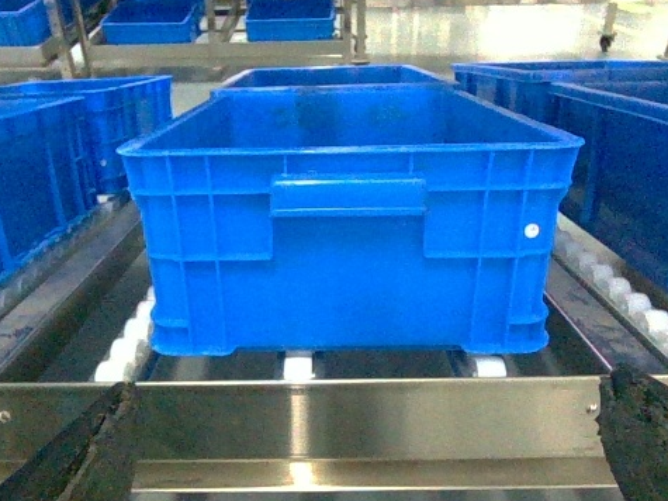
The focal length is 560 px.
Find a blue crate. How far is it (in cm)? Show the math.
Location: (342, 220)
Edge pixels: (141, 212), (557, 210)
Size in the image = sqrt((557 - 141)^2 + (212 - 210)^2) = 416 px
True size: about 28.9 cm
Depth = focal length * true size / size in the image = 560 * 28.9 / 416 = 38.9 cm
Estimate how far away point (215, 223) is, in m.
0.391
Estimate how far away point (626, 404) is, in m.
0.098
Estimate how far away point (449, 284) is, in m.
0.409
